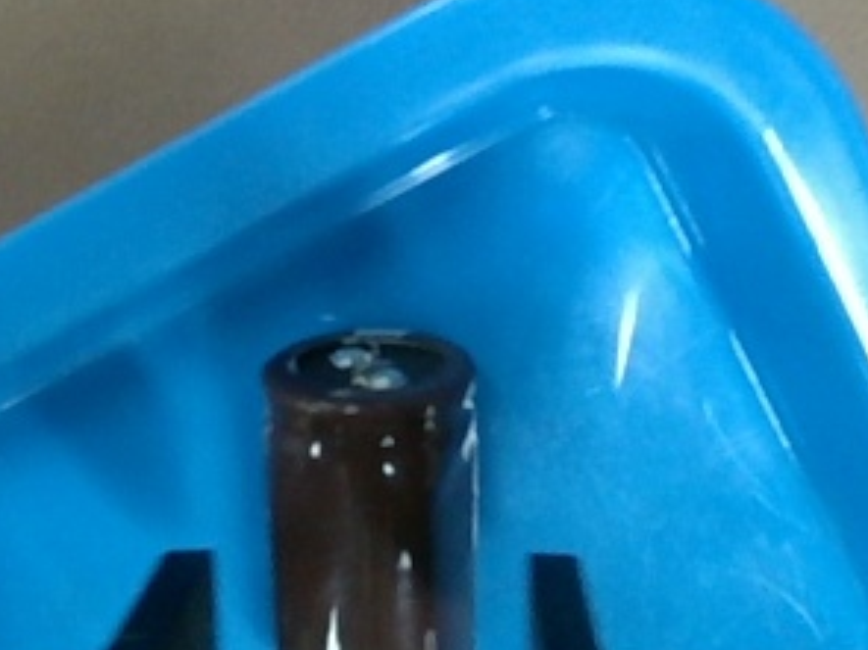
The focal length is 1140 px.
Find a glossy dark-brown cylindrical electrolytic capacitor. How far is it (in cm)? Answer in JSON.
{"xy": [375, 404], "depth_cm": 13.8}
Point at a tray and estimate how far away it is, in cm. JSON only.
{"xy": [589, 169], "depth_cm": 16.4}
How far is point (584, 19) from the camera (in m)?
0.130
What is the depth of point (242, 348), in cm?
17.0
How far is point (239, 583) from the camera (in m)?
0.179
